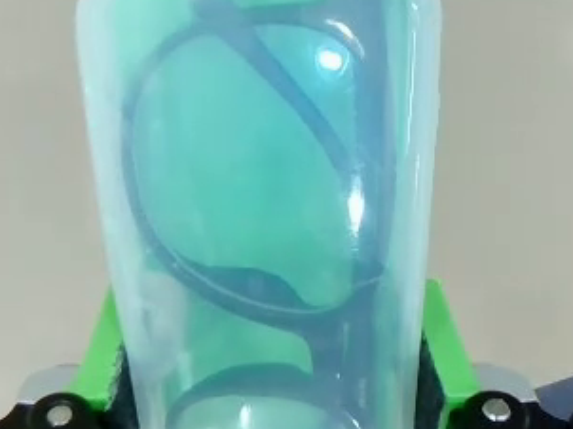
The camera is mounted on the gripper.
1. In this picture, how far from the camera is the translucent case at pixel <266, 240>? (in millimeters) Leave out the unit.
118
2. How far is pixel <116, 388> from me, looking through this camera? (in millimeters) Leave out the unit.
115
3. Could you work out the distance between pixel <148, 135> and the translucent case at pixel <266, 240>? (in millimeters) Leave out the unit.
27
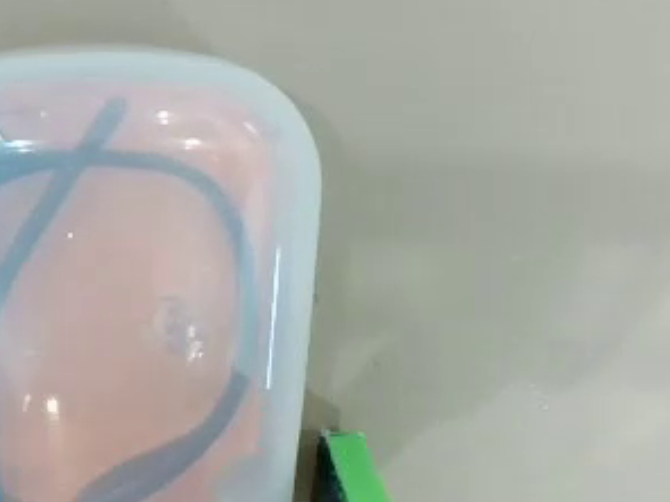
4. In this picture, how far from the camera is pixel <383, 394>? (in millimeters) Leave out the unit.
156
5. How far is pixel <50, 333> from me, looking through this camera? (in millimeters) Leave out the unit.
112
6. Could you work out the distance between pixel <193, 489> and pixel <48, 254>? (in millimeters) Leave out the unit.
43
